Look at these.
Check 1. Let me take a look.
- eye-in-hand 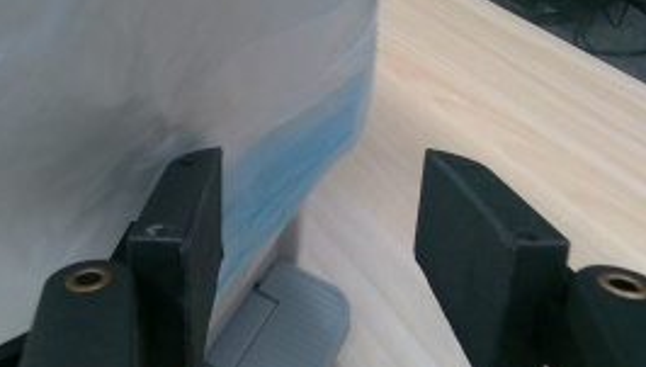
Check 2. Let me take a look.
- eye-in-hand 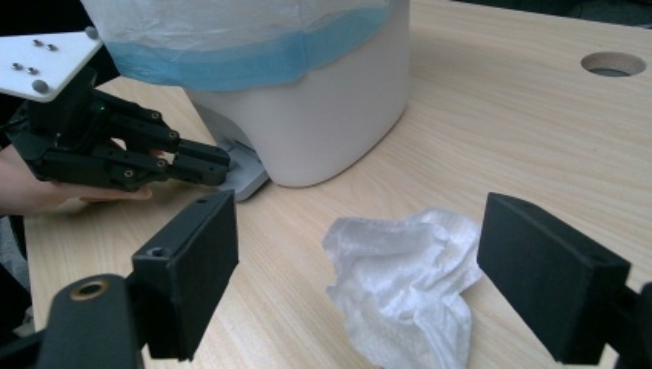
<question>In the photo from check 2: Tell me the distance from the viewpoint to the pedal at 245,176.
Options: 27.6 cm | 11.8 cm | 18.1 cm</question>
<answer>27.6 cm</answer>
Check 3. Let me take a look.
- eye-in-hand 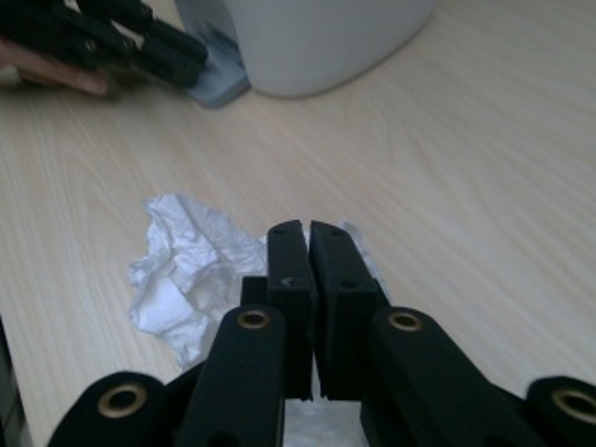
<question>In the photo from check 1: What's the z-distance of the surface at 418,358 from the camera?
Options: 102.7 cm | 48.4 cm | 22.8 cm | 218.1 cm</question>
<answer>22.8 cm</answer>
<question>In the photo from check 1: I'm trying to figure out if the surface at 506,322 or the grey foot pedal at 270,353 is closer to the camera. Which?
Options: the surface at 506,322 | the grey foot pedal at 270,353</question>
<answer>the surface at 506,322</answer>
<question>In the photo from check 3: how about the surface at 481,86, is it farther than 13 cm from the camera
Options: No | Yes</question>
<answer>Yes</answer>
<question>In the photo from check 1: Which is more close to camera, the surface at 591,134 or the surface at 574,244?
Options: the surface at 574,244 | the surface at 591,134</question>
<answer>the surface at 574,244</answer>
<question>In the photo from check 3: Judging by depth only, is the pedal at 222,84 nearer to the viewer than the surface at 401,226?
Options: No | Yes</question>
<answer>No</answer>
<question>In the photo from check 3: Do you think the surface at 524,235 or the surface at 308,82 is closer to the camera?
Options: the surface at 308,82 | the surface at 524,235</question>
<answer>the surface at 524,235</answer>
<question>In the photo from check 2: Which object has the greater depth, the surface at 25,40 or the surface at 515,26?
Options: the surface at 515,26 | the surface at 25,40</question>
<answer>the surface at 515,26</answer>
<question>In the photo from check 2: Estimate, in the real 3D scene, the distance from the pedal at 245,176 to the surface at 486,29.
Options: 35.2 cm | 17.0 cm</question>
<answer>35.2 cm</answer>
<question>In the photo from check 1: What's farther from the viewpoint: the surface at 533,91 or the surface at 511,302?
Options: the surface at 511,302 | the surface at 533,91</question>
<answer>the surface at 533,91</answer>
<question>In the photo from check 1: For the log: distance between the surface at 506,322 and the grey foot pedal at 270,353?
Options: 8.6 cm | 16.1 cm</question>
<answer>16.1 cm</answer>
